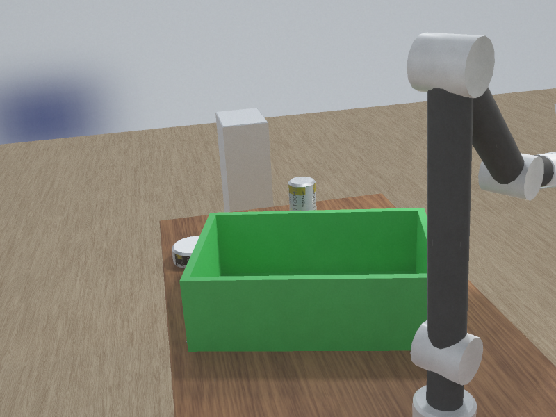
lens-to-point at [305, 190] distance ... 127.5 centimeters.
lens-to-point at [275, 252] distance ... 120.8 centimeters.
lens-to-point at [471, 292] distance ... 112.3 centimeters.
lens-to-point at [450, 387] distance ... 78.3 centimeters.
lens-to-point at [413, 345] distance ... 78.7 centimeters.
lens-to-point at [480, 368] distance ... 92.7 centimeters.
d(the point at [305, 190], the point at [275, 252]) ... 14.5 centimeters.
the point at [183, 334] camera depth ... 105.1 centimeters.
